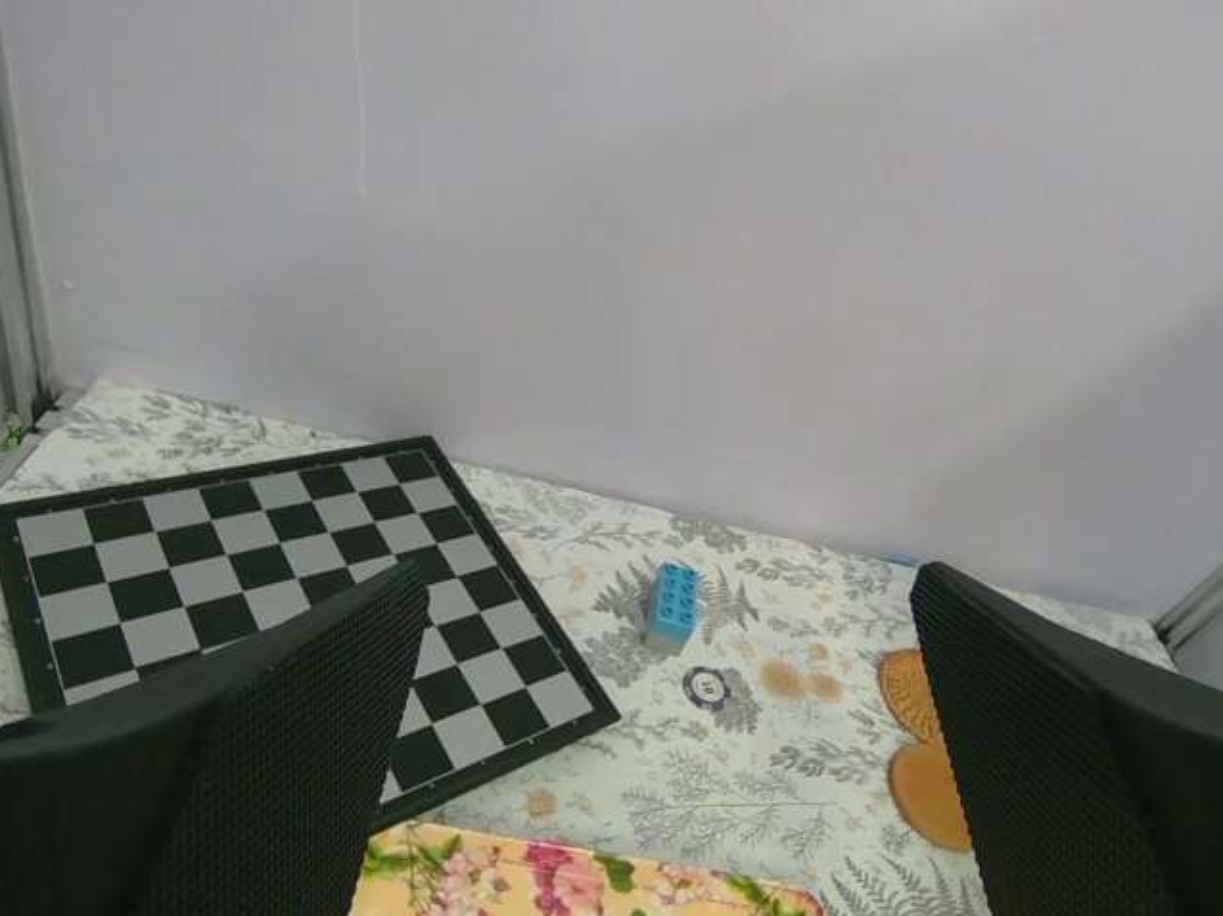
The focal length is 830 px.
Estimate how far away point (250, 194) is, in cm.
58.7
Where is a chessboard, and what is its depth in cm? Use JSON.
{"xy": [158, 566], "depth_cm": 54.6}
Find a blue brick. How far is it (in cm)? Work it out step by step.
Pixel: (671, 608)
Edges: (666, 647), (679, 565)
Size in pixels = sqrt((679 - 666)^2 + (647 - 565)^2) = 83 px
True size: about 6.9 cm
Distance = focal length * true size / size in pixels = 830 * 6.9 / 83 = 69.0 cm
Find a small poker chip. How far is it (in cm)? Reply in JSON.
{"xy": [706, 688], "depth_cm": 65.9}
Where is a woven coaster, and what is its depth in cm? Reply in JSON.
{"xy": [903, 679], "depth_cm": 74.1}
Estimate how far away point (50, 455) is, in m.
0.605
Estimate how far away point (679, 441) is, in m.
0.758
